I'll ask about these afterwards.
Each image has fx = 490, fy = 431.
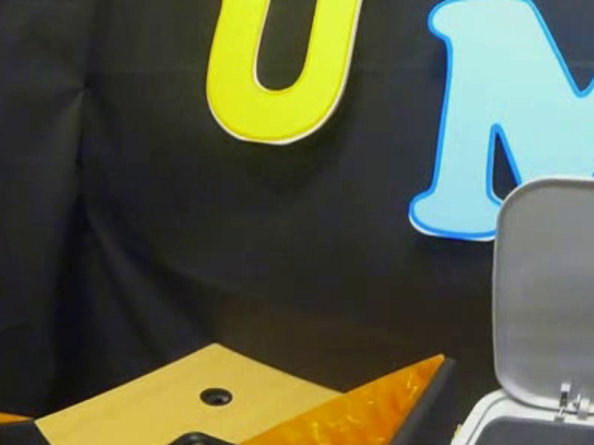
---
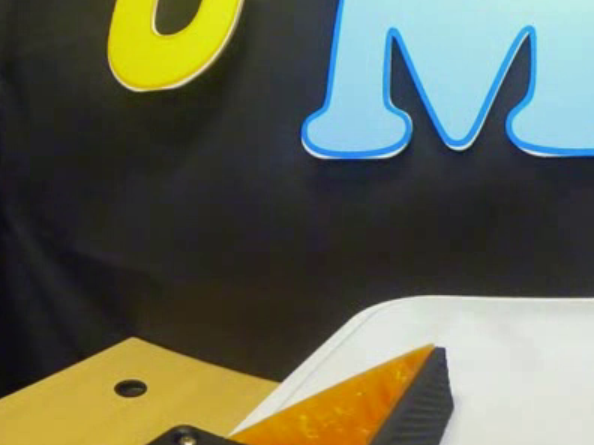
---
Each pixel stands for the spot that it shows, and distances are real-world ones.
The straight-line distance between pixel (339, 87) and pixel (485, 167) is 166 millimetres.
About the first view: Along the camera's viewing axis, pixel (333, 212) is 609 millimetres out.
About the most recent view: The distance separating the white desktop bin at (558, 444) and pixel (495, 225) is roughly 321 millimetres.
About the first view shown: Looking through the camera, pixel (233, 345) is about 858 millimetres away.
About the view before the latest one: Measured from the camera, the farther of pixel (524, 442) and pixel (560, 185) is pixel (524, 442).
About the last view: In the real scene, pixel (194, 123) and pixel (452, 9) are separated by 341 millimetres, point to point.
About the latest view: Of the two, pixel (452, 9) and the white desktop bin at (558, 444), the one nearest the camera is the white desktop bin at (558, 444).
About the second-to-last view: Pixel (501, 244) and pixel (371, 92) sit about 341 millimetres from each other.
